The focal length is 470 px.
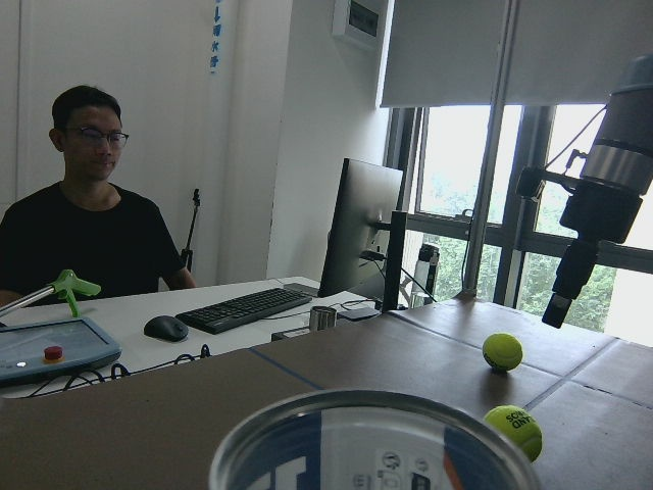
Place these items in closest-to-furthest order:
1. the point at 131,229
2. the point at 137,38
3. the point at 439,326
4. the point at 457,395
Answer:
the point at 457,395
the point at 439,326
the point at 131,229
the point at 137,38

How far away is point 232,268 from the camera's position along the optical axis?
267.4 cm

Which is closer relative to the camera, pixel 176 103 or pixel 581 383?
pixel 581 383

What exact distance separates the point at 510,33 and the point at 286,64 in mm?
1328

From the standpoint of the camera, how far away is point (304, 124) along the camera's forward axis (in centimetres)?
250.5

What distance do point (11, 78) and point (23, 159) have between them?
1.176 feet

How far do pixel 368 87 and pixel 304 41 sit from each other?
586 mm

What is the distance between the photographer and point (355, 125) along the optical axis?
111.37 inches

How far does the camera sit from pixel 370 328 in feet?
3.288

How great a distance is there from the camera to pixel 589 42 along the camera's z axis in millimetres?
2136

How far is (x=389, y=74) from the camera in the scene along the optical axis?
2.873m

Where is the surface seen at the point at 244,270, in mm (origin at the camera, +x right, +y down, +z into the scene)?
(-455, 122, 2611)

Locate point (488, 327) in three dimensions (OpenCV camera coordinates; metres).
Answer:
(0.375, 0.185, 1.105)

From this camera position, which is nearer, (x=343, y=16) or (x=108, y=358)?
(x=108, y=358)

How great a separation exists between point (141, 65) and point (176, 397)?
2.329m

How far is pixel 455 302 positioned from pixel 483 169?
14.59 inches

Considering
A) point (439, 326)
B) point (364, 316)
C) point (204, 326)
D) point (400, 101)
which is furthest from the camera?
point (400, 101)

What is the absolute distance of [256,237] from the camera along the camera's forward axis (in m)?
2.540

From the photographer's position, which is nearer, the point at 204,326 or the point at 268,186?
the point at 204,326

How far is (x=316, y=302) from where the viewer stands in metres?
1.515

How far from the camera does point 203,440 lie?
53.3cm

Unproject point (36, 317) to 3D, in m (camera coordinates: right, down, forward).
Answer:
(-0.682, 0.165, 1.111)

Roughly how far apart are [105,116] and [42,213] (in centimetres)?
32.9
